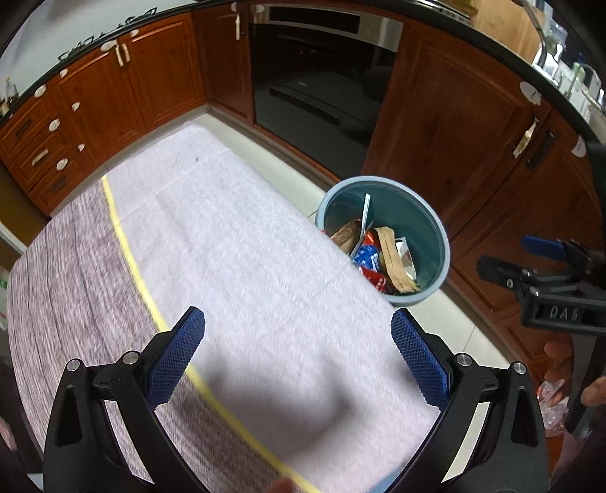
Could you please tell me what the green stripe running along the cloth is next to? The stripe is yellow, not green.
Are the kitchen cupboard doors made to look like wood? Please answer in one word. Yes
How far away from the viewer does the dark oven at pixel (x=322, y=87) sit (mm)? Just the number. 600
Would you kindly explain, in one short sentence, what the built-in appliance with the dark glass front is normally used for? It is normally used for baking or roasting food.
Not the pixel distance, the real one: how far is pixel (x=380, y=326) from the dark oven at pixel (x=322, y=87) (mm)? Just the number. 691
